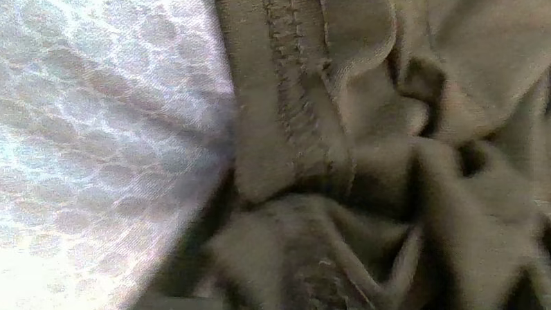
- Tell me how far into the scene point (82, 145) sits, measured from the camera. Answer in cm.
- 9.8 centimetres
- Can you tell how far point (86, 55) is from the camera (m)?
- 0.093 metres
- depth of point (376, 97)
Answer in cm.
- 10.5 centimetres
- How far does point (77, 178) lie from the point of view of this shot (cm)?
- 10.0 centimetres
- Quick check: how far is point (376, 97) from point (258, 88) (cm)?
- 2.7 centimetres
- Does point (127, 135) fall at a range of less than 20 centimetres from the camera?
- Yes
